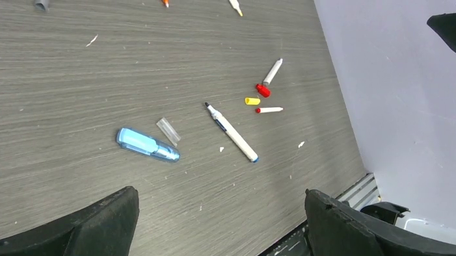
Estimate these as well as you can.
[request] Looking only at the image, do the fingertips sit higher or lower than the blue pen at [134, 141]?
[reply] Lower.
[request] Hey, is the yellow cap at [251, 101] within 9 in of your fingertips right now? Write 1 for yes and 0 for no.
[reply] 0
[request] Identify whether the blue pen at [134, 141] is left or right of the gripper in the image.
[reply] Left.
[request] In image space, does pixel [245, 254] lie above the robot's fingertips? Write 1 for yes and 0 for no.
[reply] 0.
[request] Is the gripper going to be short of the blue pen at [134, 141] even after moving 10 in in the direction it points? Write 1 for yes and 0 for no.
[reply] 0
